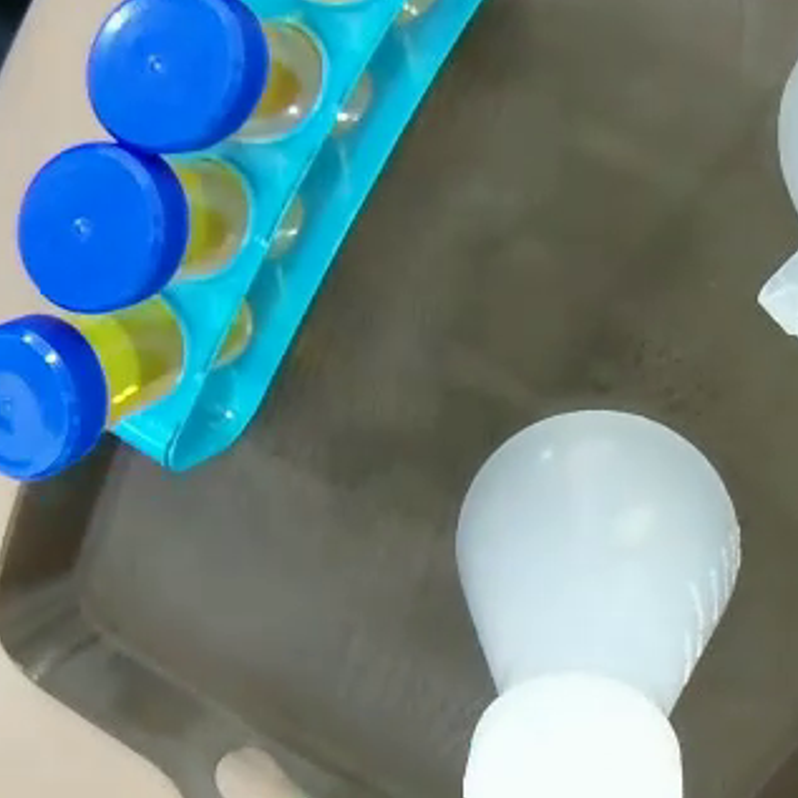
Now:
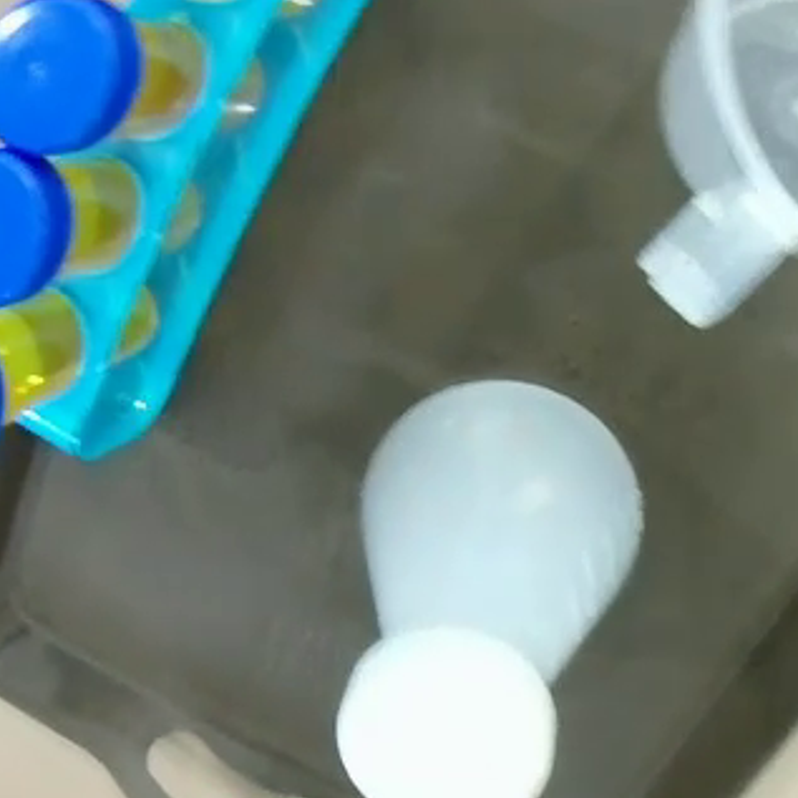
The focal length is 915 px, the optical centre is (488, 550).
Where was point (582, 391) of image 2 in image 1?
[685, 424]
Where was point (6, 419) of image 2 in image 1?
[105, 427]
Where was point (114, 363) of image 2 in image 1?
[210, 373]
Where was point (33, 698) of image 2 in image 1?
[98, 707]
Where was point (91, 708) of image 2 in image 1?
[158, 720]
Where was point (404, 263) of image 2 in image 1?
[508, 284]
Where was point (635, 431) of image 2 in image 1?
[734, 467]
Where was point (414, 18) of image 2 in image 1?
[527, 35]
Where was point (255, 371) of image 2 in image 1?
[349, 387]
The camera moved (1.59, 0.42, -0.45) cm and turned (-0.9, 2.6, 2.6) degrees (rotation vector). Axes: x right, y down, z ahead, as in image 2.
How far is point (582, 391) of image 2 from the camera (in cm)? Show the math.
In image 1: (685, 424)
Lens distortion: small
Corrected for the turn = (685, 424) rotated by (0.9, -2.6, -2.6) degrees = (636, 403)
Parallax in x = 636 − 582 = 54 px
Pixels from centre = 636 − 488 = 148 px
Depth = (focal length × move right − pixels from centre × move ahead) / parallax = (915 × 1.59 − 148 × (-0.45)) / 54 = (1454.85 − (-66.6)) / 54 = 1521.45 / 54 = 28.2 cm
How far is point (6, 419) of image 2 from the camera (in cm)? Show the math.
In image 1: (105, 427)
Lens distortion: too large to triangulate
Depth by eye ≈ 19.0 cm
